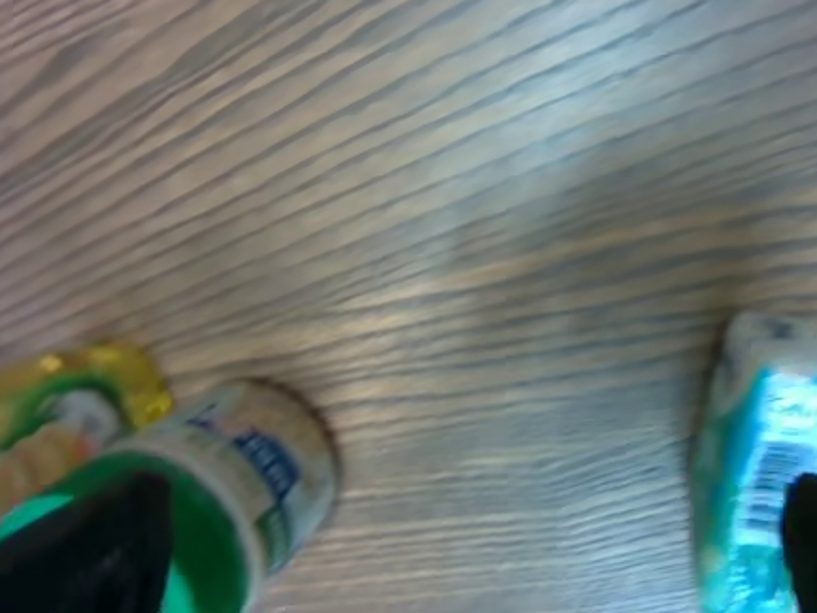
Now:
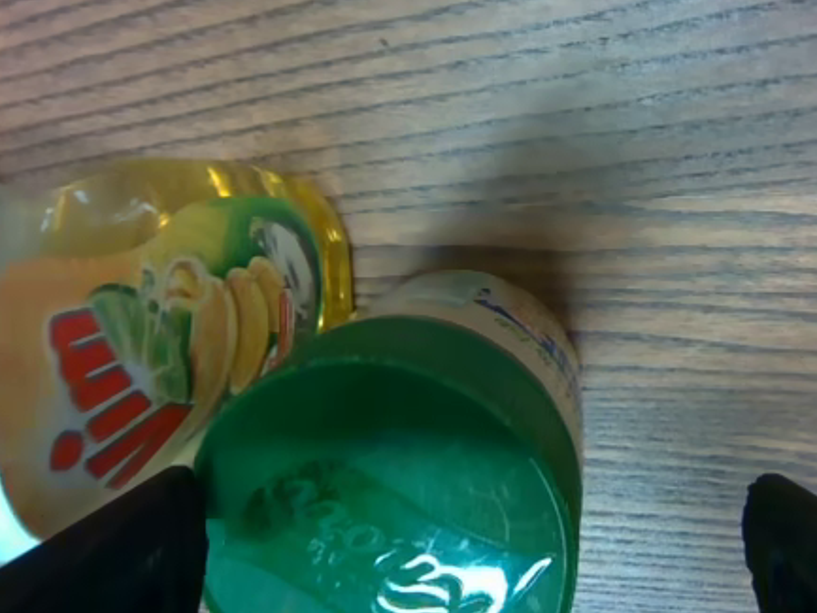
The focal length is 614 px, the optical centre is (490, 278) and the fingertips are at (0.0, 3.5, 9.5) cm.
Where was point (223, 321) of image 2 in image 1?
[11, 478]
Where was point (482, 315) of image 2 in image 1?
[180, 435]
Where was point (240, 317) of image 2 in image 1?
[30, 470]
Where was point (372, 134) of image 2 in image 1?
[154, 298]
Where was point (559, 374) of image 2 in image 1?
[244, 467]
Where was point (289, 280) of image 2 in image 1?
[86, 427]
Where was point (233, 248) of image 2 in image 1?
[19, 426]
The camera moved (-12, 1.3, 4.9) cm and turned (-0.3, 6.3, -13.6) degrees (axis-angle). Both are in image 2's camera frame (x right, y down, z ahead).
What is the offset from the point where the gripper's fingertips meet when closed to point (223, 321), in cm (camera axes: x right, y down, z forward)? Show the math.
Same point in image 1: (11, 478)
Lens distortion: small
Without the rotation = (11, 478) rotated by (0.3, -6.3, 13.6) degrees = (-146, 356)
Disparity in x = -146 - 223 = -369 px
Pixels from centre = -146 - 490 = -636 px
Depth = (focal length * move right - pixels from centre * move ahead) / disparity = (614 * (-12) - (-636) * 4.9) / (-369) = (-7368 - (-3116.4)) / (-369) = -4251.6 / (-369) = 11.5 cm
Right of the camera = (x - centre x) * depth / focal length = (223 - 490) * 11.5 / 614 = -5.0 cm
Down from the camera = (y - centre y) * depth / focal length = (321 - 278) * 11.5 / 614 = 0.8 cm
From the fingertips = (right, down, depth) - fingertips = (-5.0, 0.8, 11.5) - (0.0, 3.5, 9.5) = (-5.0, -2.7, 2.0) cm
Would closing now pinch that exact spot? no
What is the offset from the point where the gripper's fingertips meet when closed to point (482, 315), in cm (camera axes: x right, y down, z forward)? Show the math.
Same point in image 1: (180, 435)
Lens distortion: small
Without the rotation = (180, 435) rotated by (0.3, -6.3, 13.6) degrees = (60, 351)
Disparity in x = 60 - 482 = -422 px
Pixels from centre = 60 - 490 = -430 px
Depth = (focal length * move right - pixels from centre * move ahead) / disparity = (614 * (-12) - (-430) * 4.9) / (-422) = (-7368 - (-2107)) / (-422) = -5261 / (-422) = 12.5 cm
Right of the camera = (x - centre x) * depth / focal length = (482 - 490) * 12.5 / 614 = -0.2 cm
Down from the camera = (y - centre y) * depth / focal length = (315 - 278) * 12.5 / 614 = 0.8 cm
From the fingertips = (right, down, depth) - fingertips = (-0.2, 0.8, 12.5) - (0.0, 3.5, 9.5) = (-0.2, -2.7, 3.0) cm
Would closing now pinch that exact spot? no
